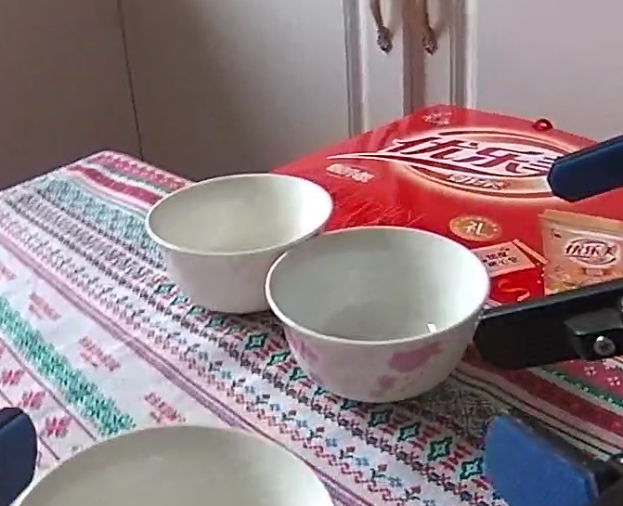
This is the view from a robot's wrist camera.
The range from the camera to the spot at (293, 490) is 229 millimetres.
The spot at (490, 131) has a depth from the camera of 682 millimetres.
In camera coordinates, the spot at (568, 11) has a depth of 721 millimetres.
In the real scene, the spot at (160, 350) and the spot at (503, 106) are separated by 607 millimetres, point to point.
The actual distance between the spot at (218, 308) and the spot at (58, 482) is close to 177 millimetres.
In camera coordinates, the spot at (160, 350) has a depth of 379 millimetres.
